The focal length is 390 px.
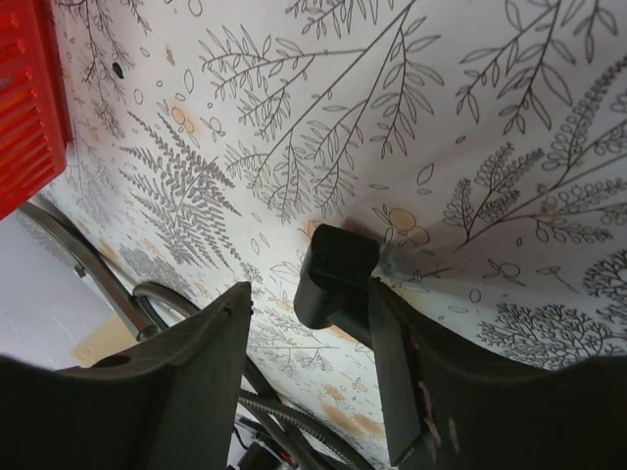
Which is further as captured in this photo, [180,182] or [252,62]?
[180,182]

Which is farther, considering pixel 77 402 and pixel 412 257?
pixel 412 257

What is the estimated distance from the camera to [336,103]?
11.5 cm

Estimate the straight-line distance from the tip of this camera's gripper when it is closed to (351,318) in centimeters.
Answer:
2.3

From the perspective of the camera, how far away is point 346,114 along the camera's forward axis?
11.6 centimetres

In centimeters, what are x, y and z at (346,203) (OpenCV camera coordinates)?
(1.2, -1.3, 14.2)

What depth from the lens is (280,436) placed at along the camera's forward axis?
45.2 cm

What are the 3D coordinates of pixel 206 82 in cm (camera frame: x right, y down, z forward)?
(-4.0, -5.9, 14.4)

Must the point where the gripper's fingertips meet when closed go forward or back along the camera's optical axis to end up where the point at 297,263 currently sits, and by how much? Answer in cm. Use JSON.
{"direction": "forward", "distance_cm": 4.5}

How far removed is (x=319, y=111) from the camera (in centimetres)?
12.1

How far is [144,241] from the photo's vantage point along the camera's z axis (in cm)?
32.7

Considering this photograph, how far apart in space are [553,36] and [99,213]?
374 mm

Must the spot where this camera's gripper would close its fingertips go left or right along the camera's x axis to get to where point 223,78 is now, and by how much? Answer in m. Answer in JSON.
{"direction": "left", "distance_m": 0.031}

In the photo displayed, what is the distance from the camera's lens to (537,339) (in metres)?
0.130

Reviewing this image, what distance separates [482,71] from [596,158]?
0.031 meters

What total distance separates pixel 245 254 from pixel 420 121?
14.4cm

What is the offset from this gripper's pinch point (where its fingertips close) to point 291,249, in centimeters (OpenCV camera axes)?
(-1.0, -1.4, 3.9)

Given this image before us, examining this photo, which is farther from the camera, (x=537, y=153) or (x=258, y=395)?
(x=258, y=395)

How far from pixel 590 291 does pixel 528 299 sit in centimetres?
1.8

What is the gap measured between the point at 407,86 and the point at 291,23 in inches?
1.47

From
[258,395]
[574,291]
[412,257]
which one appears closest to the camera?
[574,291]

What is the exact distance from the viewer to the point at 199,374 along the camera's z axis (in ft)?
0.258

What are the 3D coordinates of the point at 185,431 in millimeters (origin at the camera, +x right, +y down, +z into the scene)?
(-24, 36, 71)

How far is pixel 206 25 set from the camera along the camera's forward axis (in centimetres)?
12.5

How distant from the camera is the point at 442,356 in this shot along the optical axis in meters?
0.076

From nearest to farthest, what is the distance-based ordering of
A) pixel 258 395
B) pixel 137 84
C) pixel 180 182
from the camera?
pixel 137 84
pixel 180 182
pixel 258 395

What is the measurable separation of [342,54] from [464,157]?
43 millimetres
